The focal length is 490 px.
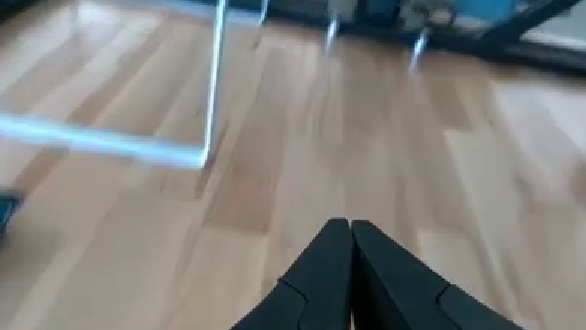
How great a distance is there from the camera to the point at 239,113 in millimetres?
389

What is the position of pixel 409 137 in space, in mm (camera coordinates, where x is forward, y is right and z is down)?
(400, 97, -23)

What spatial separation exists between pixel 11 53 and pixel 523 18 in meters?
0.546

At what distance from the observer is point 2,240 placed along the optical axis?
0.245 metres

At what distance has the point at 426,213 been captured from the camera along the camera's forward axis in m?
0.318

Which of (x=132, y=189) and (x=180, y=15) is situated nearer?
(x=132, y=189)

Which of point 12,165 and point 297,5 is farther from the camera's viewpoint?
point 297,5

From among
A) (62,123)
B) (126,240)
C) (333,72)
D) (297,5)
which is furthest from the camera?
(297,5)

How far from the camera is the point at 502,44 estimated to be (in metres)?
0.589

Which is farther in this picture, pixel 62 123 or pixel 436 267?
pixel 62 123

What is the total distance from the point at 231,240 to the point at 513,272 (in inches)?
6.54

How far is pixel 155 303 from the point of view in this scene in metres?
0.228

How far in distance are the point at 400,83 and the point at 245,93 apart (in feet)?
0.555

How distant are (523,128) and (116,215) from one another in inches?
14.53

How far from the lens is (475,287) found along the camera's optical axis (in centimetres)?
26.7

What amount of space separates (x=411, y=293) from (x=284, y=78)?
400mm

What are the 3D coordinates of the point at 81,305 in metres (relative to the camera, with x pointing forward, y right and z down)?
(0.221, -0.095, 0.063)

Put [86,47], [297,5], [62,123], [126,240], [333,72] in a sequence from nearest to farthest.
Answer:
[126,240] → [62,123] → [86,47] → [333,72] → [297,5]

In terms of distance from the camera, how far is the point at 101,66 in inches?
16.44

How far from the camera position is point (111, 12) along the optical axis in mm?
523

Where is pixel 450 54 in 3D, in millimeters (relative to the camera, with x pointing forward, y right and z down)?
(591, 195, -136)

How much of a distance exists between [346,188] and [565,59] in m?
0.430

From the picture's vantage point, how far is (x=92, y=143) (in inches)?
12.71
